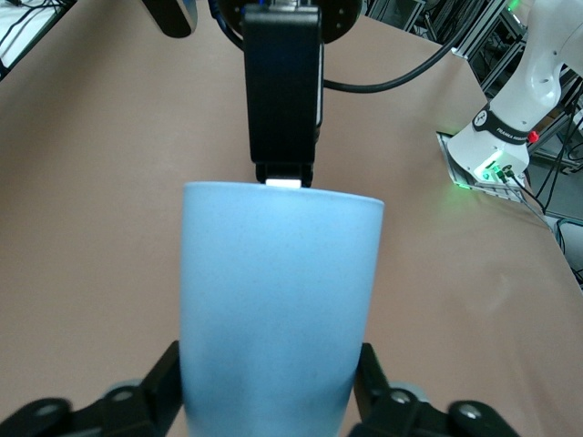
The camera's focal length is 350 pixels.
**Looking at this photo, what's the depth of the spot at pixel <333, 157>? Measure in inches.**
29.9 in

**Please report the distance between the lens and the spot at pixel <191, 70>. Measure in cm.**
79.1 cm

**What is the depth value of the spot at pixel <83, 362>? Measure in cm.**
40.6 cm

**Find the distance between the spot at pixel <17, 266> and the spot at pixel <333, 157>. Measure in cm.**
57.3 cm

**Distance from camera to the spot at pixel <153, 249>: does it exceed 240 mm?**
yes

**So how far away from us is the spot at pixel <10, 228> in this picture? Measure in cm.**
47.0 cm

